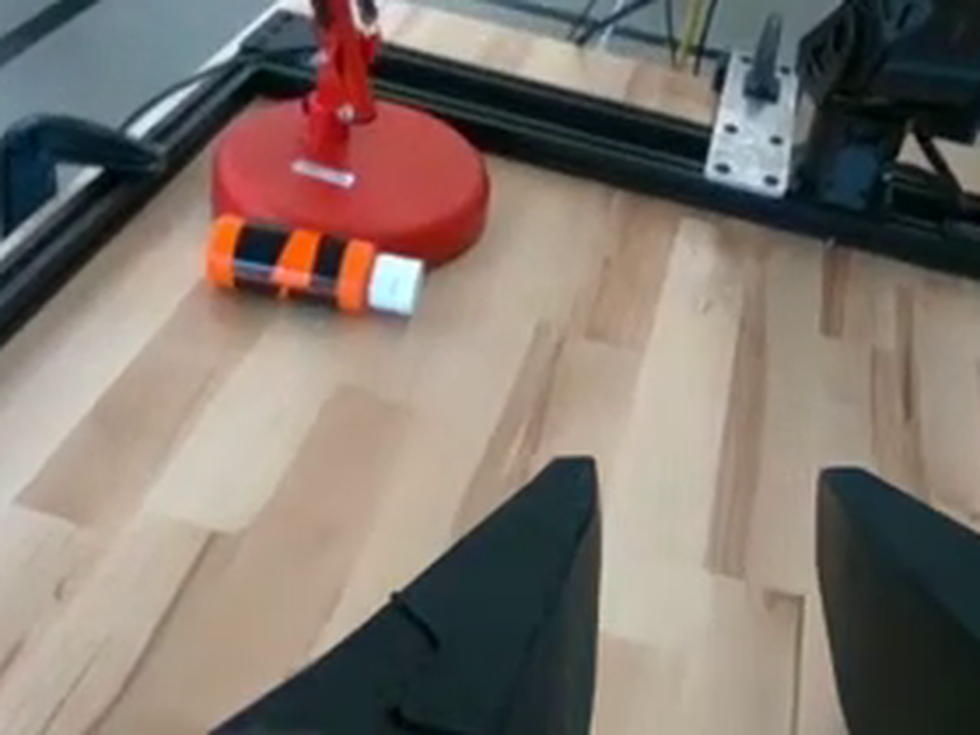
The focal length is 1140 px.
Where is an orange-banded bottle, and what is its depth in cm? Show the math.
Position in the image: (299, 264)
Edges: (212, 248), (419, 287)
Span in the image = √((419 − 212)² + (287 − 248)²) = 211 px
Real span ≈ 9.8 cm
Distance = focal length × real span ÷ span in the image = 1140 × 9.8 ÷ 211 = 52.9 cm
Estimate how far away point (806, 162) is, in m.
0.686
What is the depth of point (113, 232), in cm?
55.8
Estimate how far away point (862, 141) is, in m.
0.656
